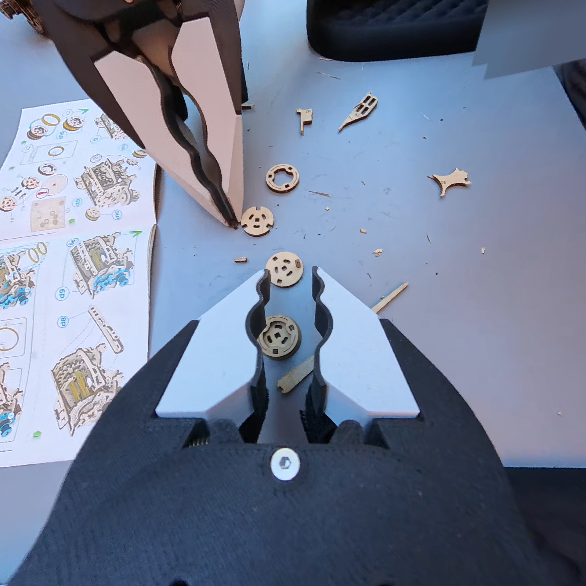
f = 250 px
| farther from lens, the spot at pixel (240, 220) or the spot at pixel (184, 426) | The spot at pixel (240, 220) |
| camera depth of the spot at pixel (376, 423) | 2.4 inches |
| the spot at pixel (167, 447) depth estimate | 2.2 inches |
